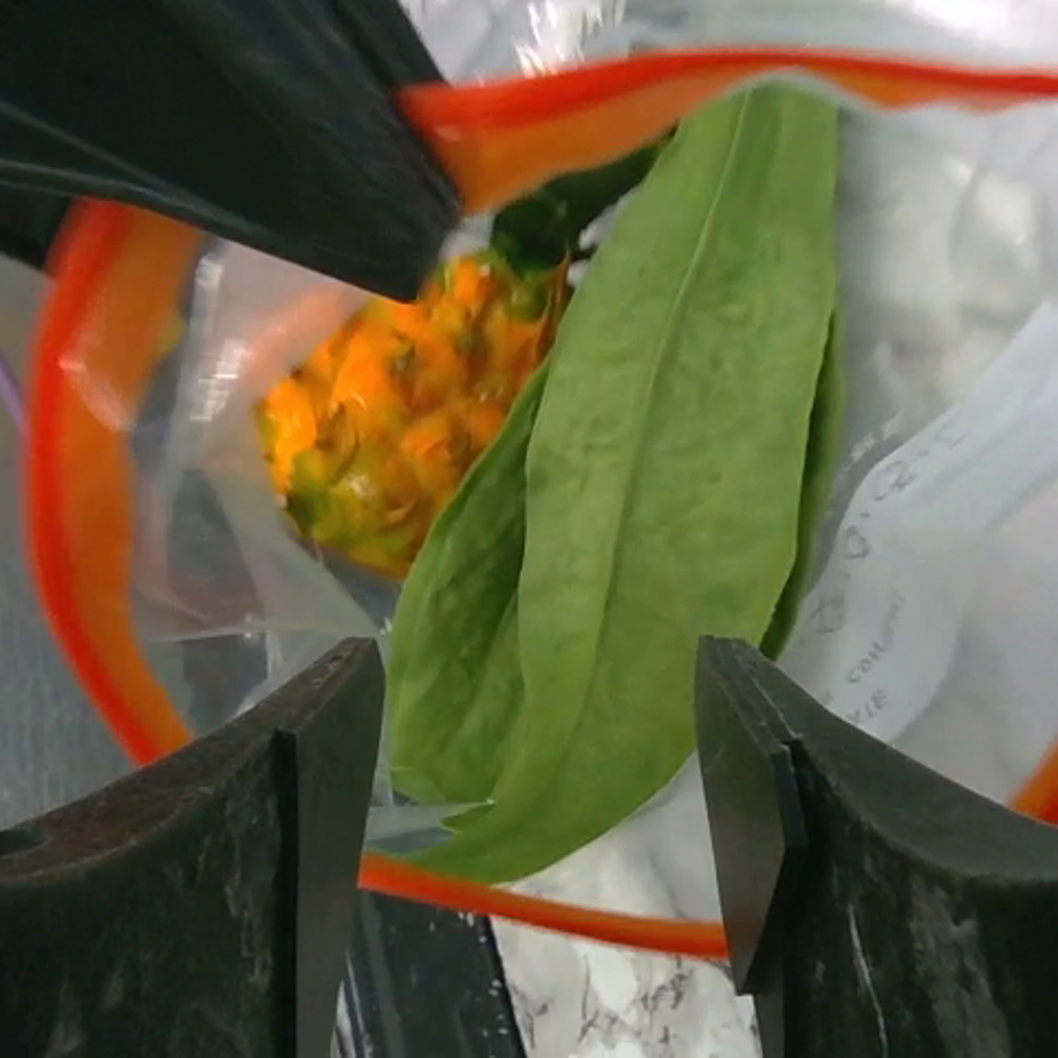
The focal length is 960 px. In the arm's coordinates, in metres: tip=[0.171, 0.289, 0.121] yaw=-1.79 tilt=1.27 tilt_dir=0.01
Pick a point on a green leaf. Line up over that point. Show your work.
Green leaf: at (671, 430)
Going straight down, the gripper lands at: (825, 722)
Gap right in the image ≈ -0.006 m
Gap up in the image ≈ 0.059 m
Image right, in the arm's axes = (cos(yaw), sin(yaw)) = (cos(-1.79), sin(-1.79)) = (-0.217, -0.976)
Image up, in the arm's axes = (-sin(yaw), cos(yaw)) = (0.976, -0.217)
Move = gap right * image right + gap up * image up = -0.006 * (-0.217, -0.976) + 0.059 * (0.976, -0.217) = (0.059, -0.007) m
New position = tip + move = (0.171, 0.289) + (0.059, -0.007) = (0.230, 0.282) m
Length of the move = sqrt(0.059^2 + (-0.007)^2) = 0.059 m
Lined up before the move (within 0.02 m)? 0.059 >= 0.02, so no
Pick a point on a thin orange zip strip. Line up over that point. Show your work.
Thin orange zip strip: at (521, 131)
Going straight down, the gripper lands at: (825, 722)
Gap right in the image ≈ 0.046 m, ignoring height (the point only appears left of the landing spot because of the viewpoint)
Gap up in the image ≈ 0.033 m
Image right, in the arm's axes = (cos(yaw), sin(yaw)) = (cos(-1.79), sin(-1.79)) = (-0.217, -0.976)
Image up, in the arm's axes = (-sin(yaw), cos(yaw)) = (0.976, -0.217)
Move = gap right * image right + gap up * image up = 0.046 * (-0.217, -0.976) + 0.033 * (0.976, -0.217) = (0.022, -0.052) m
New position = tip + move = (0.171, 0.289) + (0.022, -0.052) = (0.193, 0.237) m
Length of the move = sqrt(0.022^2 + (-0.052)^2) = 0.056 m
Lined up before the move (within 0.02 m)? 0.056 >= 0.02, so no
